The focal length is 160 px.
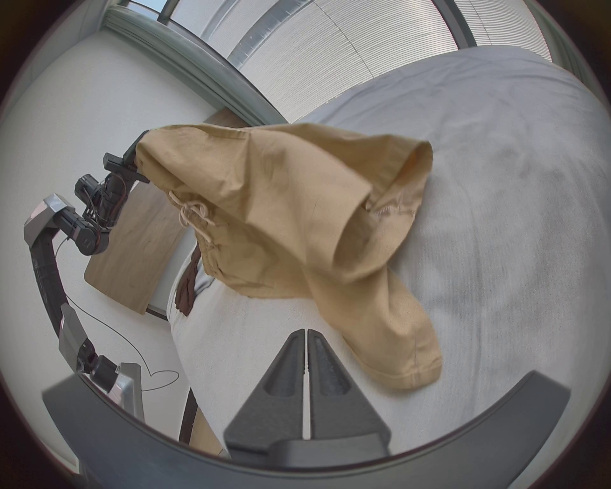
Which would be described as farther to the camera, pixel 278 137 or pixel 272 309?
pixel 272 309

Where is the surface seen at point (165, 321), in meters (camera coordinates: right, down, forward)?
(-0.730, 0.402, 0.649)

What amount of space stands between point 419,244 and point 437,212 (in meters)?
0.039

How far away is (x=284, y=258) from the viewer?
23.7 cm

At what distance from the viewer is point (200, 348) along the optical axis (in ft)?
0.904

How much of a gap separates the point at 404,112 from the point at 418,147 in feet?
0.698

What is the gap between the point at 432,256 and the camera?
116 mm

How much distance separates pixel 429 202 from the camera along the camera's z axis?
0.138 metres

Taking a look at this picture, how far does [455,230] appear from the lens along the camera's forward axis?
110mm

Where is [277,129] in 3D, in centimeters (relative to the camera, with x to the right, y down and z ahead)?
(-3.7, -15.6, 19.4)

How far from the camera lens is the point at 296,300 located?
191mm

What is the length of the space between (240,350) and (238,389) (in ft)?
0.184

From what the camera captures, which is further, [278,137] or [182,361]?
[182,361]

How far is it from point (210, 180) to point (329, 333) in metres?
0.236

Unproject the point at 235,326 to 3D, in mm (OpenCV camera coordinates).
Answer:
(-113, 133, 240)

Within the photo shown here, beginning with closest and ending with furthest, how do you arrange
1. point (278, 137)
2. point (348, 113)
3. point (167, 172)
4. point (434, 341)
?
point (434, 341)
point (278, 137)
point (167, 172)
point (348, 113)

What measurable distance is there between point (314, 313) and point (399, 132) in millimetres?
306

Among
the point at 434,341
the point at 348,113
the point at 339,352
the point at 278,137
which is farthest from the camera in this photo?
the point at 348,113

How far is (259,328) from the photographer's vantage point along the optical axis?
0.204 meters

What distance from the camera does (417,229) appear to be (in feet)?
0.446

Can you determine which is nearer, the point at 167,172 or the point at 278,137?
the point at 278,137

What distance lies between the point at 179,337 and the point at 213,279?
9.03 inches

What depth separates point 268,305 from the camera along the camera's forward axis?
0.217 meters
